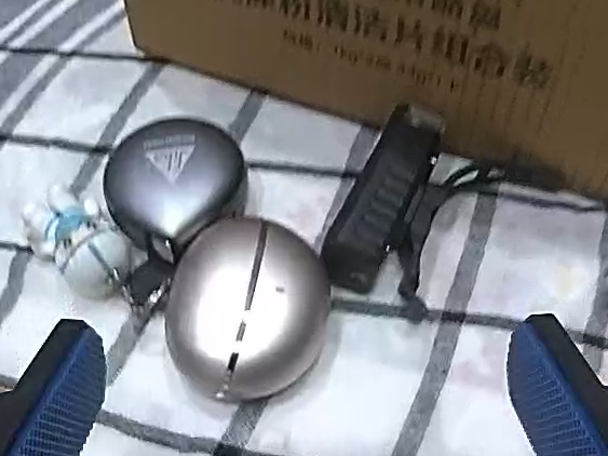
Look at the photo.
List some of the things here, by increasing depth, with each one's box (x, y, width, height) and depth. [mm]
silver computer mouse: [165, 217, 165, 184]; 196 mm
black plastic device: [321, 104, 122, 189]; 217 mm
small blue white figurine: [23, 186, 108, 113]; 218 mm
dark gray round case: [103, 118, 143, 145]; 230 mm

